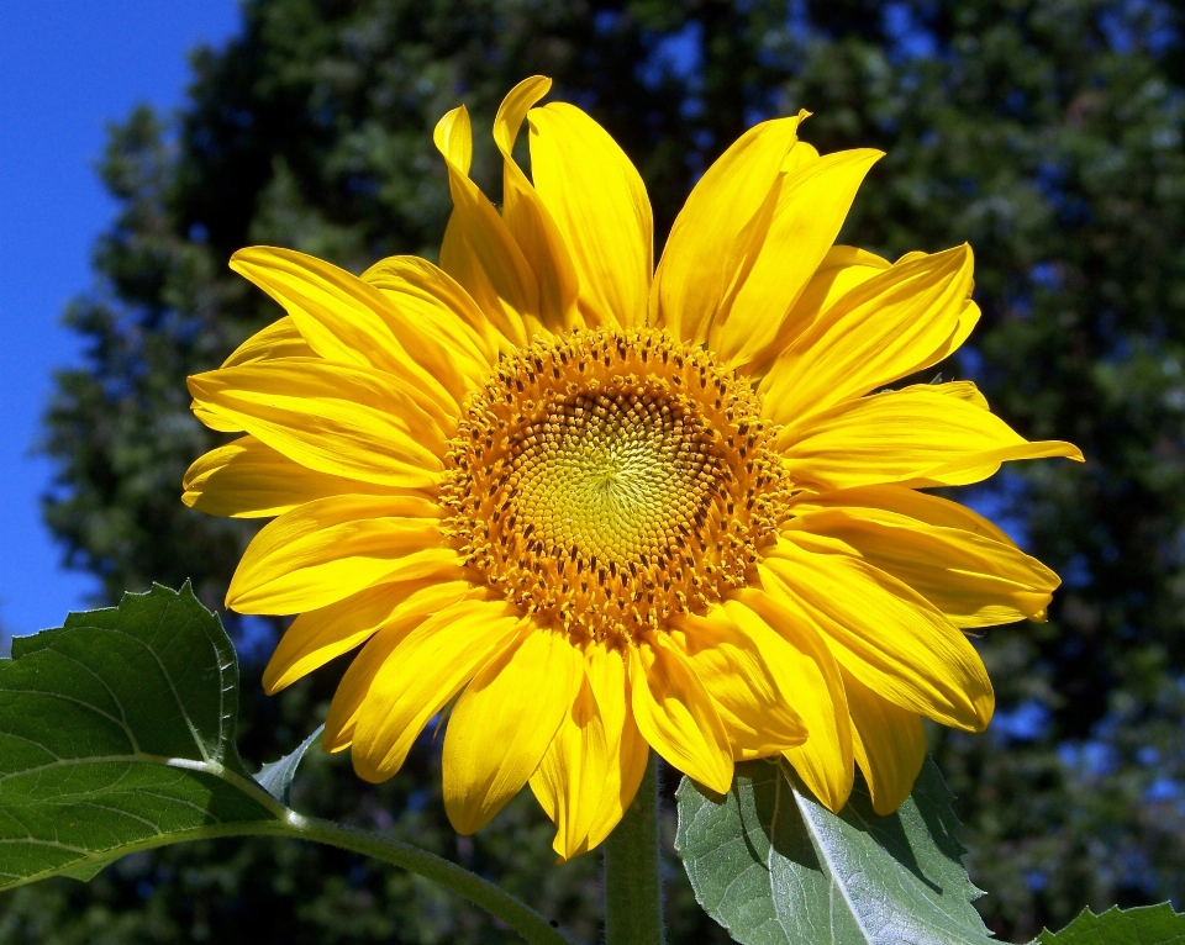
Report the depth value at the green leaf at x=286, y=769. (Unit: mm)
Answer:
419 mm.
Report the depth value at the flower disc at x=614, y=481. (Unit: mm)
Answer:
434 mm.
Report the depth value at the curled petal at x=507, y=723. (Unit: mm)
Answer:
369 mm.
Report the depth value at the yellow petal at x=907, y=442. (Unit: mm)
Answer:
393 mm.
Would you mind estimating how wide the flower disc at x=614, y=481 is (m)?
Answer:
0.069 m.
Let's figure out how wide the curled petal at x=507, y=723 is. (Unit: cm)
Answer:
2.0 cm.
